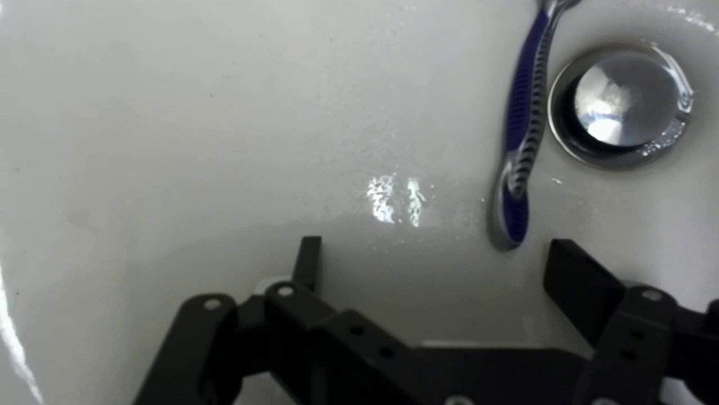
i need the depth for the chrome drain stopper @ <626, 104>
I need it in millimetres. 154mm, roughly.
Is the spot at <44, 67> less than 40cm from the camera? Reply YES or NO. YES
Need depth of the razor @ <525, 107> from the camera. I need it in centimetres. Looks like 15.4cm.
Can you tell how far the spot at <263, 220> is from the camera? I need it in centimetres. Somewhere near 17.1cm.
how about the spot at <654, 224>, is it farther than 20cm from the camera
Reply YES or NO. NO
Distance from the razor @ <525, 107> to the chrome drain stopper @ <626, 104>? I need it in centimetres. roughly 3.8cm
